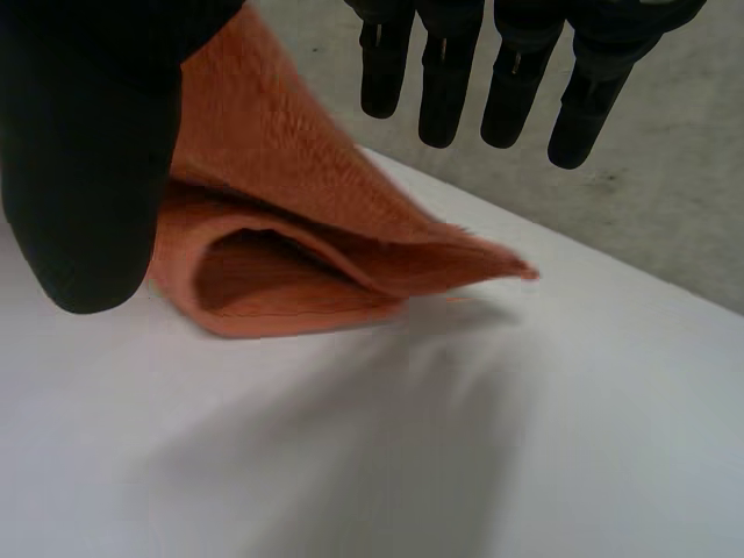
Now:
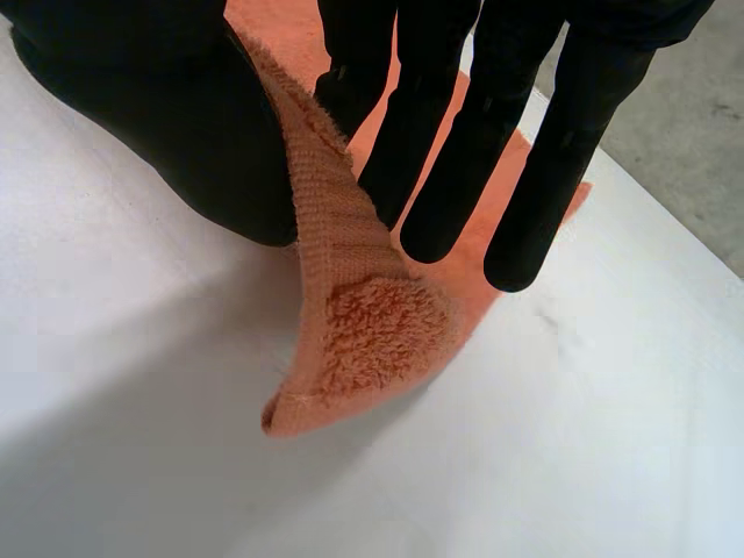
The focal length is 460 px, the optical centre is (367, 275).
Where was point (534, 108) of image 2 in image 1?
[622, 283]
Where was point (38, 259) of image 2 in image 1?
out of view
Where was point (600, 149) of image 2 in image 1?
[712, 304]
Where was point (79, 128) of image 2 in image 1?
out of view
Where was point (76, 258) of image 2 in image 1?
out of view
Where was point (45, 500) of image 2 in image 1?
out of view
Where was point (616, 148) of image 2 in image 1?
[733, 298]
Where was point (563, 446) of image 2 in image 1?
out of view
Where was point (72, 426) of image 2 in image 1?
out of view
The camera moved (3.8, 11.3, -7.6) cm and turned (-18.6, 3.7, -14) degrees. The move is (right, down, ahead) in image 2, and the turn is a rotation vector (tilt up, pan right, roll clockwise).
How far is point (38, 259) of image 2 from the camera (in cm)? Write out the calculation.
In image 1: out of view, so can't triangulate
Depth ≈ 14.5 cm
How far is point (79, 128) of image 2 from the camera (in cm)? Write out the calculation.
In image 1: out of view, so can't triangulate
Depth ≈ 18.0 cm
